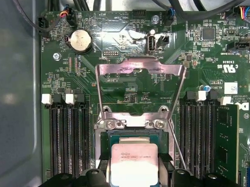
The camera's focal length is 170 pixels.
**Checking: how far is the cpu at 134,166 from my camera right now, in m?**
0.147m

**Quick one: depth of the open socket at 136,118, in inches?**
6.2in

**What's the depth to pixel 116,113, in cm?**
15.9cm

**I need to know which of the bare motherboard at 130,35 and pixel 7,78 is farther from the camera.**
the bare motherboard at 130,35

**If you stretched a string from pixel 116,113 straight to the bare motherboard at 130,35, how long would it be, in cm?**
7.7cm

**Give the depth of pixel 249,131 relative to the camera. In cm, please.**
16.2cm

